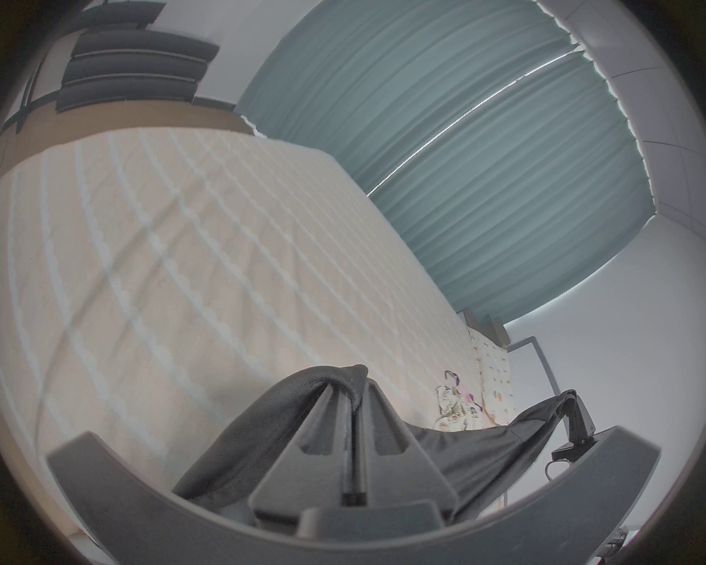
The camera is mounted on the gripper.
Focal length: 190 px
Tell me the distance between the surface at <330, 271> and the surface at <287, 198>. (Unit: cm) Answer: Approximately 23.6 cm
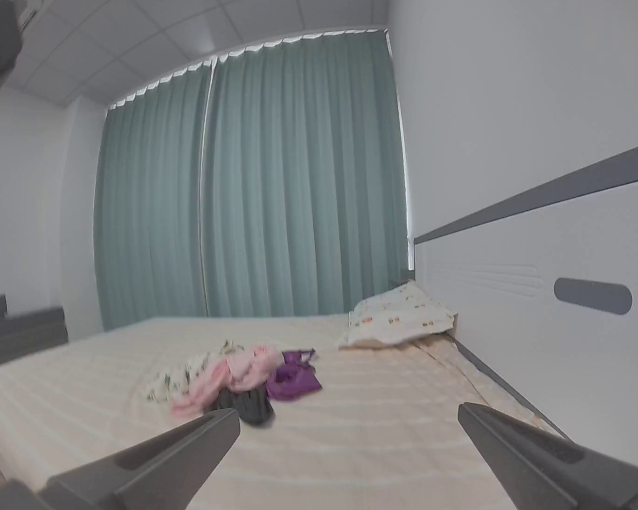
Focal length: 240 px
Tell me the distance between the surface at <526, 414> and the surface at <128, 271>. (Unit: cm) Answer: Approximately 311.1 cm
